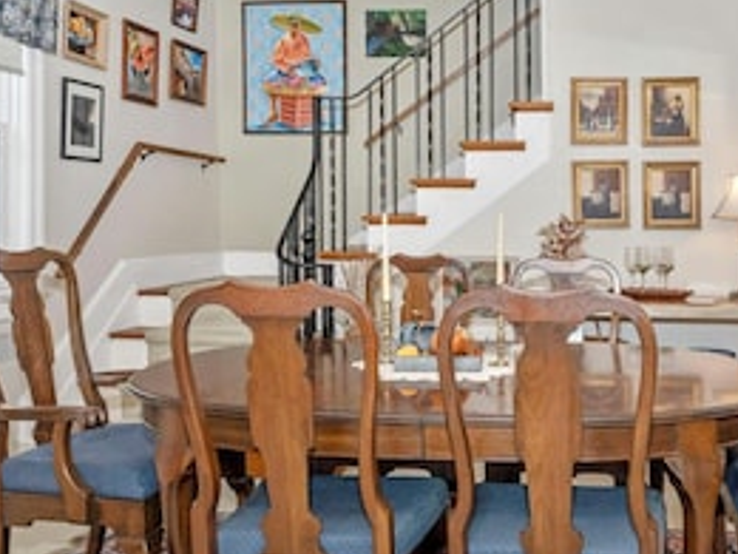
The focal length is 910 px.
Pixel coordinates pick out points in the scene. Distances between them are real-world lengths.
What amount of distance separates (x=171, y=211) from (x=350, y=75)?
165 centimetres

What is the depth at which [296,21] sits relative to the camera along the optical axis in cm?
670

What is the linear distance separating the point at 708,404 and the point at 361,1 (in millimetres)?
5371

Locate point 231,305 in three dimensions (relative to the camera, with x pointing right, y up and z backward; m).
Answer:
(-0.24, -0.05, -1.71)

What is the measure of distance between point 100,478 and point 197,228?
164 inches

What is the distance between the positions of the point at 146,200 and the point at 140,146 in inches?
14.6

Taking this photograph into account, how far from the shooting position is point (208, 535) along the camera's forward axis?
6.18 feet

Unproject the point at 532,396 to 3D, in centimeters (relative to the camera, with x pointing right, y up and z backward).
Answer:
(31, -22, -166)

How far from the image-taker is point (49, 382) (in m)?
2.69

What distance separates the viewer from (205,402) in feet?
6.65

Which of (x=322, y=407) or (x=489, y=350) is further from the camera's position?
(x=489, y=350)

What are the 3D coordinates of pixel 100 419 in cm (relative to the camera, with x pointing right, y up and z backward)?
(-68, -37, -252)

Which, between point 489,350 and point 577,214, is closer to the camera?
point 489,350

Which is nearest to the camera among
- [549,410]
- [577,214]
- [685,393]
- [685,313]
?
[549,410]

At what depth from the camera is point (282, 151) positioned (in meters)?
6.76

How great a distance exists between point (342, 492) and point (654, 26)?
3.35m

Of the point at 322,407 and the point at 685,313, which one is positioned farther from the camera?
the point at 685,313

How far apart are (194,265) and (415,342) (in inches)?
152

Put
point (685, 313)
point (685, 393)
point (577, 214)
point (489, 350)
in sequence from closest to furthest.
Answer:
1. point (685, 393)
2. point (489, 350)
3. point (685, 313)
4. point (577, 214)

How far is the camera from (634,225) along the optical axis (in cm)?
460

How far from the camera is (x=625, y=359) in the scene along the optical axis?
249cm

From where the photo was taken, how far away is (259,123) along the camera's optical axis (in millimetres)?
6778

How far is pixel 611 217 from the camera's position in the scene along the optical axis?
4623 mm
